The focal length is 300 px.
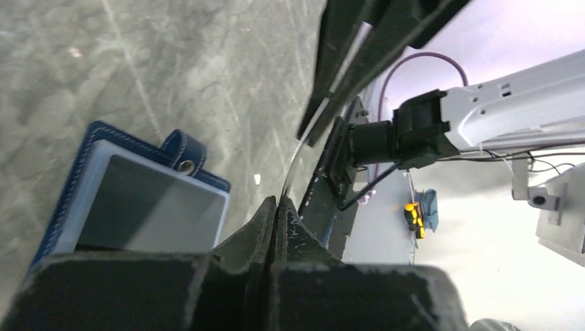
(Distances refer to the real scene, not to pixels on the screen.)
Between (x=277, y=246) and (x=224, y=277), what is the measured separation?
0.150 feet

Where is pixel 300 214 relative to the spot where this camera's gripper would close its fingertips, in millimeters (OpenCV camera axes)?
(16, 35, 184)

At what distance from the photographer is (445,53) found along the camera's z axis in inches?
22.86

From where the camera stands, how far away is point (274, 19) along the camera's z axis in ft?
1.054

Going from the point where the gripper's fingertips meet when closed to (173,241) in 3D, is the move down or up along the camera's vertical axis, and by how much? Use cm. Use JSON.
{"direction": "down", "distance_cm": 2.8}

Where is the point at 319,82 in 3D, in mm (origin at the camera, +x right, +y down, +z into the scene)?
(13, -39, 135)

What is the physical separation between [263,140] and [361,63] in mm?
171

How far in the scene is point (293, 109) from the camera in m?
0.339

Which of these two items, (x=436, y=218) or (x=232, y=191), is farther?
(x=436, y=218)

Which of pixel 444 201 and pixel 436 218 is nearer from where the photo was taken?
pixel 436 218

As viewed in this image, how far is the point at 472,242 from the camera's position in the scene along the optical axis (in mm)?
1114

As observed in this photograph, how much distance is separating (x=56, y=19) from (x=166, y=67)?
0.063 meters

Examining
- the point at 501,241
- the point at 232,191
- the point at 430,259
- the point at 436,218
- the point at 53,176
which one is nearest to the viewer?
the point at 53,176

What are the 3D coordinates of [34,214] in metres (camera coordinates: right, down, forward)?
(-0.117, 0.022, 0.134)

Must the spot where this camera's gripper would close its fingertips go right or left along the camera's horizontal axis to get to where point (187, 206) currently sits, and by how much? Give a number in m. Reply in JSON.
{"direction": "left", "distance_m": 0.060}

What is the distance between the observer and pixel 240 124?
0.259 metres

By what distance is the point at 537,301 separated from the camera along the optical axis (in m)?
1.144

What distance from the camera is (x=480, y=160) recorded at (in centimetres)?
71.2

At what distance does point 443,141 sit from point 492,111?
0.195 feet

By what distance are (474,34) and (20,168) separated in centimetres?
65.7

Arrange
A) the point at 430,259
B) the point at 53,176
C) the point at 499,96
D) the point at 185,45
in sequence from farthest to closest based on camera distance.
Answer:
the point at 430,259, the point at 499,96, the point at 185,45, the point at 53,176

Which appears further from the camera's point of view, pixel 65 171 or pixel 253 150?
pixel 253 150

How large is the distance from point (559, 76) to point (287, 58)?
10.66 inches

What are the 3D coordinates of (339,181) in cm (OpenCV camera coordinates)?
(6.6, 2.0, 40.9)

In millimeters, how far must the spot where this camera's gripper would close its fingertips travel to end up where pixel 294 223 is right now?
47

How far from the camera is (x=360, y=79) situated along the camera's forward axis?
0.423 ft

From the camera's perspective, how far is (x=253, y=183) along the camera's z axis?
0.267 m
